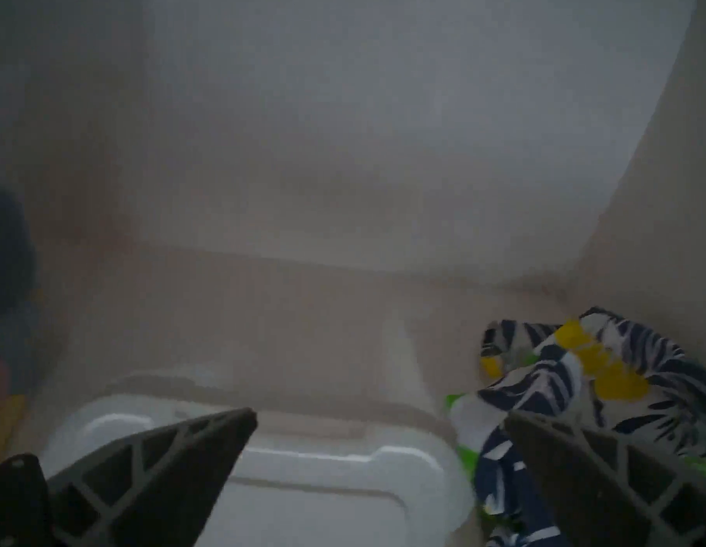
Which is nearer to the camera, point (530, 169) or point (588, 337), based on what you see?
point (588, 337)

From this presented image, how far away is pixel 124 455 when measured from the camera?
0.243 feet

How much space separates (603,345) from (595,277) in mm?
157

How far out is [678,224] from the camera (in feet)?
0.943

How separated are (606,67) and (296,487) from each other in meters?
0.426

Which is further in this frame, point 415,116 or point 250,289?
point 250,289

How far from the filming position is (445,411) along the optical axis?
296mm

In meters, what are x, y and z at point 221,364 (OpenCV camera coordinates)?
(-0.112, 0.075, 0.316)

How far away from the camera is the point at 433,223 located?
412 mm

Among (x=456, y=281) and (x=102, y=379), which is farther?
(x=456, y=281)

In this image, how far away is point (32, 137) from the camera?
0.369 m

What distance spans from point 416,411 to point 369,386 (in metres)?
0.045

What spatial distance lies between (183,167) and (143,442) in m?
0.365

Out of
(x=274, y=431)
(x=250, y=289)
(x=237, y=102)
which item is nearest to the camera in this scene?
(x=274, y=431)

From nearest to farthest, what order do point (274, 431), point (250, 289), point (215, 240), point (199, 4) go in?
point (274, 431)
point (199, 4)
point (250, 289)
point (215, 240)

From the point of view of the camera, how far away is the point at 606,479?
2.39 inches

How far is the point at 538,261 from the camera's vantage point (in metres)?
0.433

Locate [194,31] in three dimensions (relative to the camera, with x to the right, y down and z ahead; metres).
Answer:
(-0.136, -0.207, 0.313)

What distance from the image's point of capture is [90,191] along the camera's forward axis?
407 millimetres

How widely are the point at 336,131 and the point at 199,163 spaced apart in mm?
142

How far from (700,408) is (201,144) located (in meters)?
0.465

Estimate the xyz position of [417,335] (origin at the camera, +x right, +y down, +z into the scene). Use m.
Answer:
(0.062, 0.060, 0.366)

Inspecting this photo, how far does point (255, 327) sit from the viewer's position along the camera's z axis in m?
0.356
